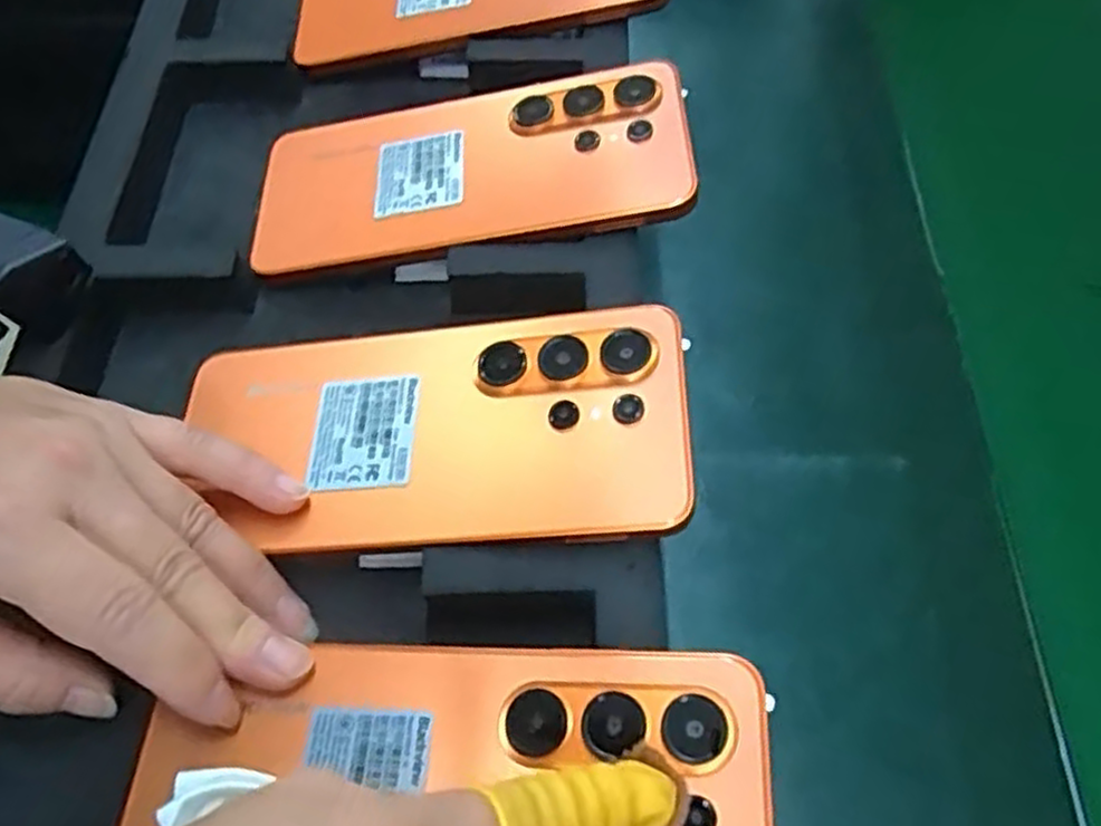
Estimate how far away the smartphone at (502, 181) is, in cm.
31.7
